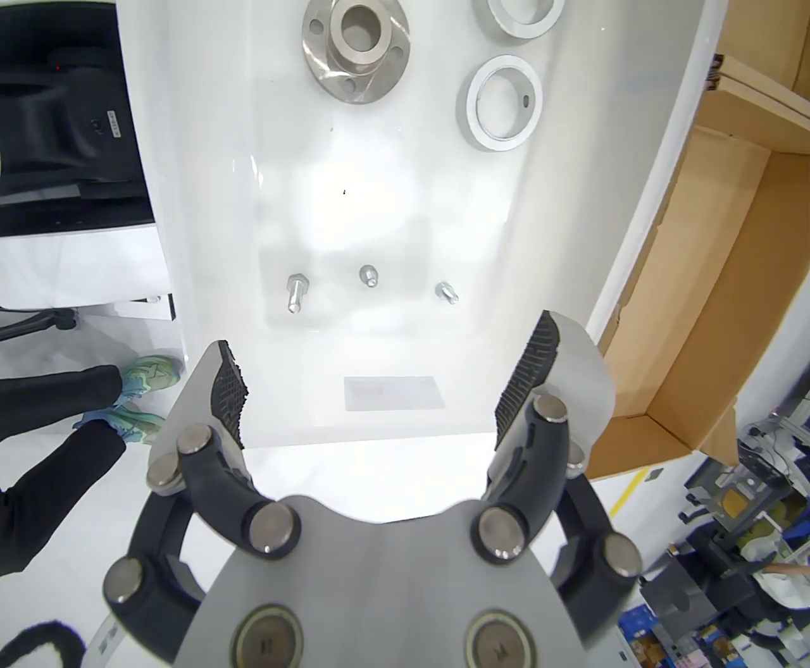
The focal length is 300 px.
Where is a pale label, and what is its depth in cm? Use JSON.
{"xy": [390, 392], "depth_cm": 18.8}
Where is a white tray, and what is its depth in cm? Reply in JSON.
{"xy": [380, 188], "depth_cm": 19.2}
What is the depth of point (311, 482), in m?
0.32
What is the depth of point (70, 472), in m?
0.71
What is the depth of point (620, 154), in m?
0.18
